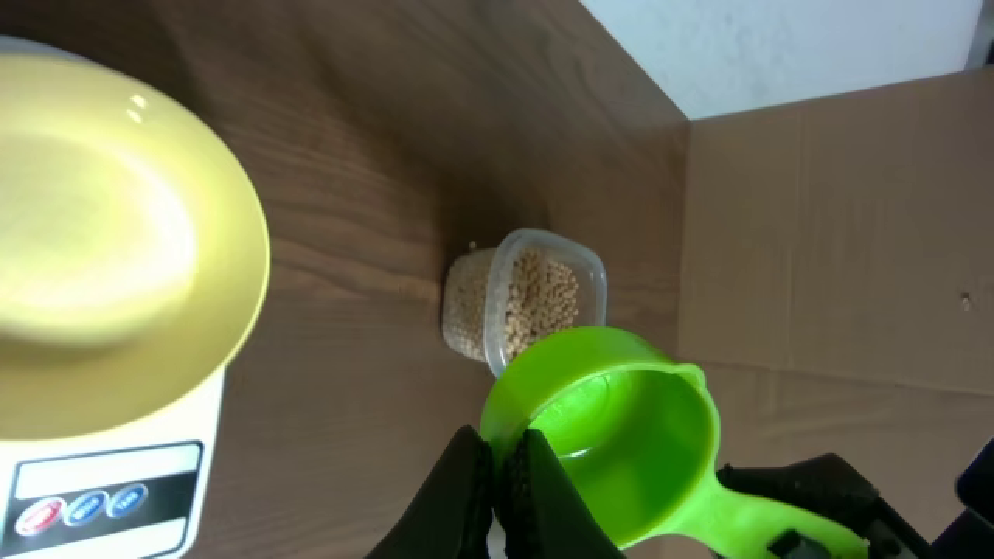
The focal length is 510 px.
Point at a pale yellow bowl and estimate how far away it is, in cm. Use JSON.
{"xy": [135, 241], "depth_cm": 20.2}
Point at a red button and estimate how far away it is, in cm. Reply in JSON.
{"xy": [42, 513], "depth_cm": 20.2}
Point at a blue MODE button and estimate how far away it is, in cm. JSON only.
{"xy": [129, 497], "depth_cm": 22.5}
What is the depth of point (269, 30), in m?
0.288
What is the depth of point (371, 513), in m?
0.358
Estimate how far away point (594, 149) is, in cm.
60.5
